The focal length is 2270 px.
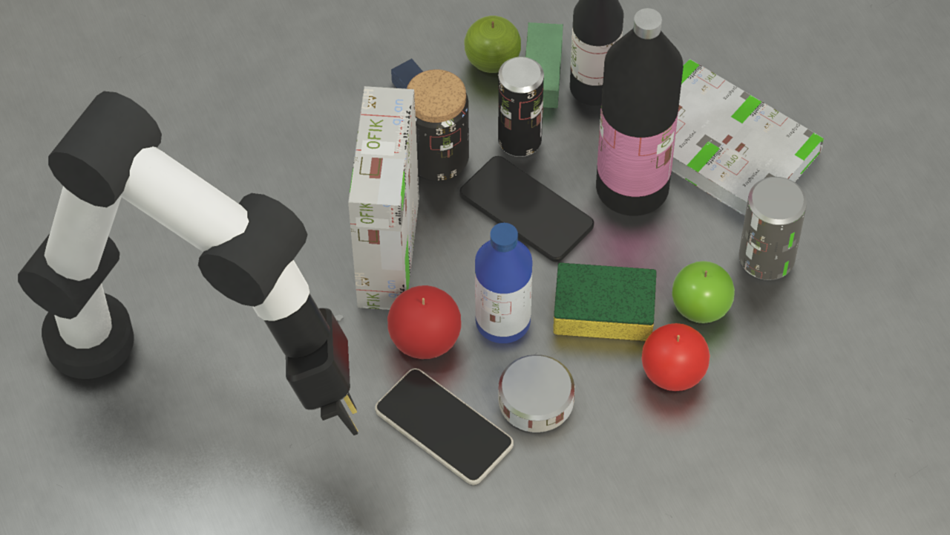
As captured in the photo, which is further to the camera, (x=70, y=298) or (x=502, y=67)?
(x=502, y=67)

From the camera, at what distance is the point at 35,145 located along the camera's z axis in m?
2.75

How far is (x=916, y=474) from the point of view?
8.195 feet

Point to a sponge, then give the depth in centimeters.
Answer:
[604, 302], 257.5 centimeters

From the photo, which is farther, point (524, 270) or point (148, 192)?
point (524, 270)

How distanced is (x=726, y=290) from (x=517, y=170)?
1.026 ft

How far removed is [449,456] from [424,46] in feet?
1.93

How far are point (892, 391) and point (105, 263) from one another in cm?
88.9

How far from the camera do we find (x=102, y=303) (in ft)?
8.24

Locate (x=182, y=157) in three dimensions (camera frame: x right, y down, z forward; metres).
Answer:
(-0.354, -0.132, 2.739)

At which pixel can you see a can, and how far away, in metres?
(772,227), 2.545 metres

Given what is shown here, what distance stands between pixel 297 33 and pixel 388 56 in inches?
4.72

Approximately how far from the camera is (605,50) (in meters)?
2.69

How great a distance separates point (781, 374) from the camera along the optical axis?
2.57 meters

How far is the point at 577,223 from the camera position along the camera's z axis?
2.67 meters

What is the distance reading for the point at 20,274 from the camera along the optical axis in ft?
8.00

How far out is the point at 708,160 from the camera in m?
2.70

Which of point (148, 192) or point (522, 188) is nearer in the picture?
point (148, 192)

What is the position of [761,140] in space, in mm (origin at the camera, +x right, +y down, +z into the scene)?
(343, -152, 2714)
